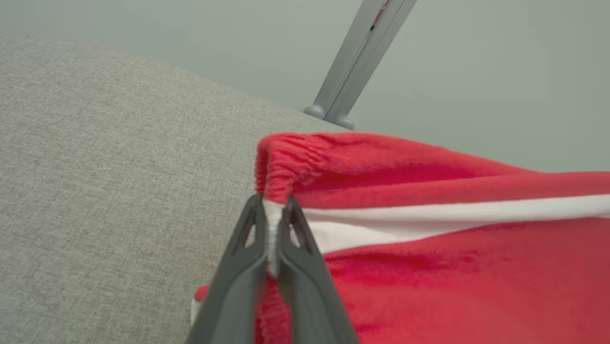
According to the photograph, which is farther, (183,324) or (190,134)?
(190,134)

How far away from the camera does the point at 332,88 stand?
0.630 metres

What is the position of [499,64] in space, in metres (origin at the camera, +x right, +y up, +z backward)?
(0.326, 0.181, -0.606)

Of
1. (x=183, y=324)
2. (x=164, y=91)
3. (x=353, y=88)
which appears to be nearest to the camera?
(x=183, y=324)

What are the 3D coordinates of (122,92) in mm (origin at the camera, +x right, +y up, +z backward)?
(-133, 59, -230)

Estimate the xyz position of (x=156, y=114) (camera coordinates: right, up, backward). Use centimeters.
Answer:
(-10.5, 4.1, -22.4)

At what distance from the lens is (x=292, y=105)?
647mm

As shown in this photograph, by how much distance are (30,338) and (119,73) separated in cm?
20.7

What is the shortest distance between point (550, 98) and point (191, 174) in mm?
691

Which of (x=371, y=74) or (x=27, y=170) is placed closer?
(x=27, y=170)

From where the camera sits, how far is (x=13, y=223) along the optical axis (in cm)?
12.8

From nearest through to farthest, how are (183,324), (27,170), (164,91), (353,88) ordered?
(183,324), (27,170), (164,91), (353,88)

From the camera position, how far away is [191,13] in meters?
0.540

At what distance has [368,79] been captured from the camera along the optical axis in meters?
0.619

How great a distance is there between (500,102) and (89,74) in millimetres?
662

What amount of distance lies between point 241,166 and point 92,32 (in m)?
0.531

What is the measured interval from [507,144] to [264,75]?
1.624 feet

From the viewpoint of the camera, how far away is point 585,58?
600mm

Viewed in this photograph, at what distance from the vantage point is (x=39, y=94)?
0.636 feet

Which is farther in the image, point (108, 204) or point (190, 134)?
point (190, 134)

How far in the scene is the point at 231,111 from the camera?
0.267 metres

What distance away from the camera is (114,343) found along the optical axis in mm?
114

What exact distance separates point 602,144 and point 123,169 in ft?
2.849
